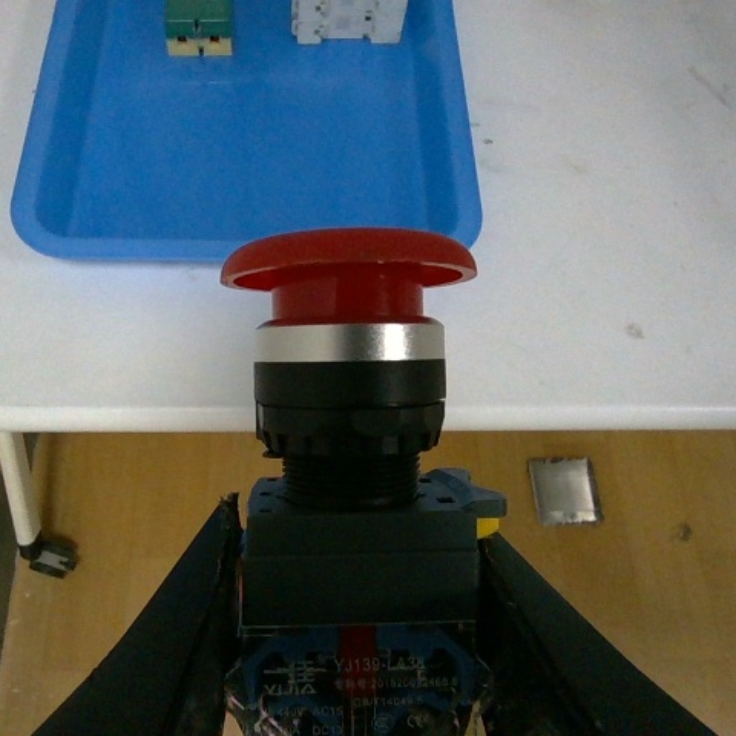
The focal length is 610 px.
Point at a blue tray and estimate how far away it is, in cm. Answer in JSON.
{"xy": [158, 157], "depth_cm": 38.9}
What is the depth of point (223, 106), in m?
0.406
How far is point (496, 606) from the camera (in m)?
0.077
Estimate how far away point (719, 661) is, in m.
0.980
